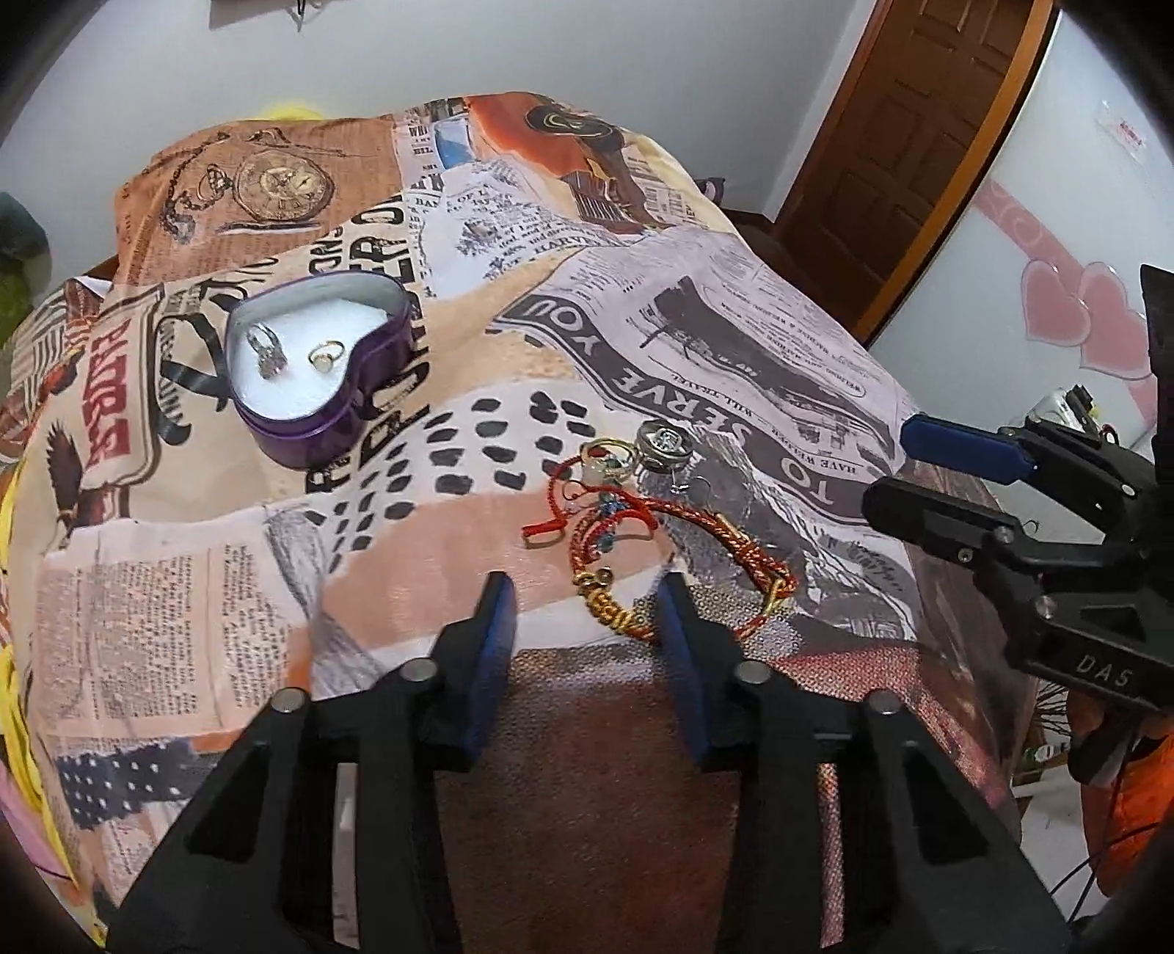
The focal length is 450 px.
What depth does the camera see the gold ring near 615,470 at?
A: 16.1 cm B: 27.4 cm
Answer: A
